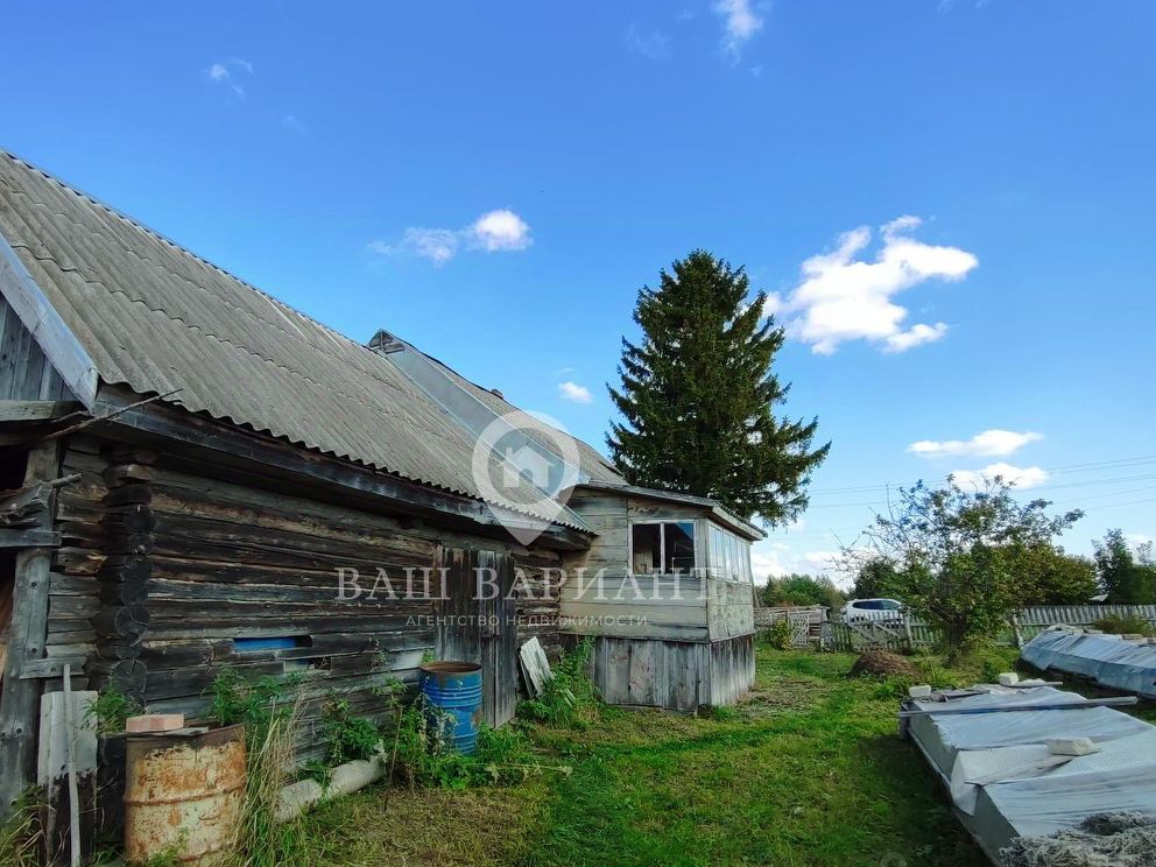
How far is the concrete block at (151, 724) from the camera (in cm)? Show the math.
Edge pixels: (125, 724), (185, 721)
Real size ≈ 33.9 cm
Size in pixels = √((185 - 125)² + (724 - 721)²) = 60 px
Focal length ≈ 640 px
Distance from the camera = focal length × real size / size in pixels = 640 × 33.9 / 60 = 361.6 cm
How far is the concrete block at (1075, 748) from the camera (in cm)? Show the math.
Edge pixels: (1046, 748), (1099, 746)
Real size ≈ 32.5 cm
Size in pixels = √((1099 - 1046)² + (748 - 746)²) = 53 px
Distance from the camera = focal length × real size / size in pixels = 640 × 32.5 / 53 = 392.5 cm
